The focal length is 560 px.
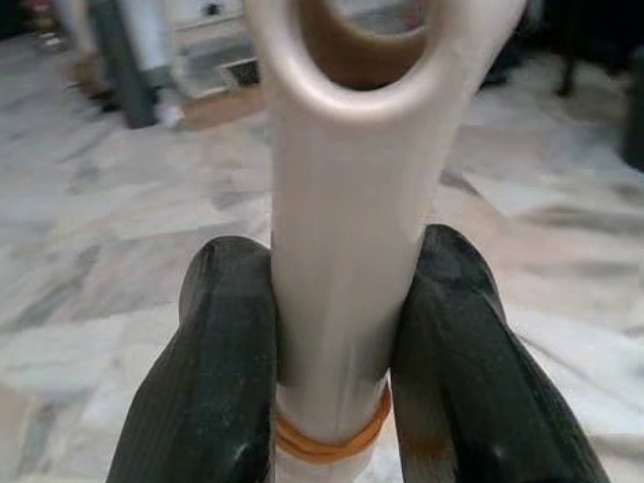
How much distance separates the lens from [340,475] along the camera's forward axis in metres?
0.108

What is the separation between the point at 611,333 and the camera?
1.062 metres

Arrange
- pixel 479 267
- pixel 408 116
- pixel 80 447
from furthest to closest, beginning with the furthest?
pixel 80 447 → pixel 479 267 → pixel 408 116

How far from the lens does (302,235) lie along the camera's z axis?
0.072 m

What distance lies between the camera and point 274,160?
7.1 centimetres

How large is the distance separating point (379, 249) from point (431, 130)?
1.7cm

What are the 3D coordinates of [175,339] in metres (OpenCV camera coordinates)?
(-0.019, 0.013, 0.072)

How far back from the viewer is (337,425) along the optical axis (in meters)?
0.097

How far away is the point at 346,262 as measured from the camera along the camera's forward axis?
7.2cm

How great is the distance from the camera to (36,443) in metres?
0.953

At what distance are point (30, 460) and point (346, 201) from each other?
1062 millimetres

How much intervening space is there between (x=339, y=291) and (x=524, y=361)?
0.024m

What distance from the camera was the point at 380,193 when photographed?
0.065m

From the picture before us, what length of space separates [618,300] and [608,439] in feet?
1.057

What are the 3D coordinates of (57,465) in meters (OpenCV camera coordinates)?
(-0.443, 0.375, 0.916)

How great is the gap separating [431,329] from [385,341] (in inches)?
0.55

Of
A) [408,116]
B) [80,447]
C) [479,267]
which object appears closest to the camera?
[408,116]

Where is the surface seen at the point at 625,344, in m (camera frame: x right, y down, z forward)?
(0.544, 0.185, 1.040)

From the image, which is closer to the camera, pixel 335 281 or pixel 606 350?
pixel 335 281

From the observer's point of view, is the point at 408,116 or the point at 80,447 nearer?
the point at 408,116

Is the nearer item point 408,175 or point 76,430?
point 408,175

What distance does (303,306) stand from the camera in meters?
0.079

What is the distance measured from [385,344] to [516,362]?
0.024m
